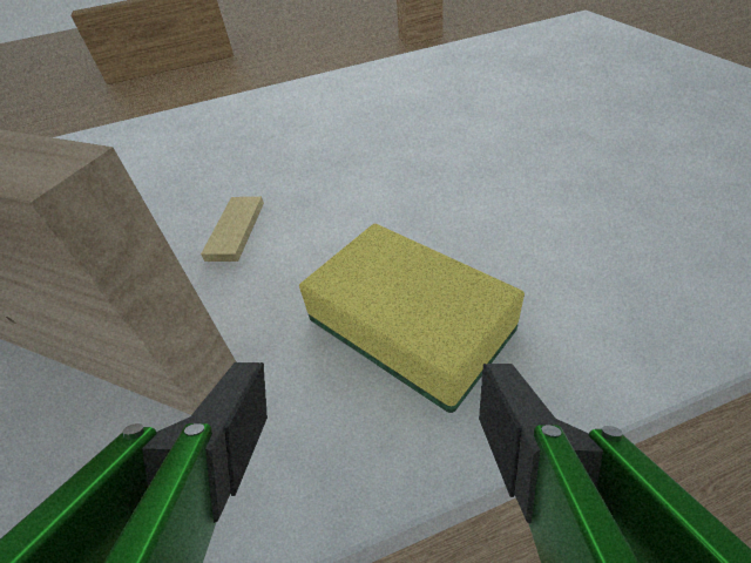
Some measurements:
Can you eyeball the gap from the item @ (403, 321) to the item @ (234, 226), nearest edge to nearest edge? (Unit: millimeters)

82

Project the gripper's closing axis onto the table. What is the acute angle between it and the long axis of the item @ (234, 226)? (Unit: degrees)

85

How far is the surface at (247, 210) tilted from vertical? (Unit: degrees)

89

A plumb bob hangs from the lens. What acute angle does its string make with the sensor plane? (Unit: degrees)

46

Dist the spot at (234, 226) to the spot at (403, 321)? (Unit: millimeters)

177

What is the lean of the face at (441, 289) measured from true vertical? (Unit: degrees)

90

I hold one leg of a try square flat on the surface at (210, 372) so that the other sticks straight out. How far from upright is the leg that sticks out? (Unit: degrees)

90

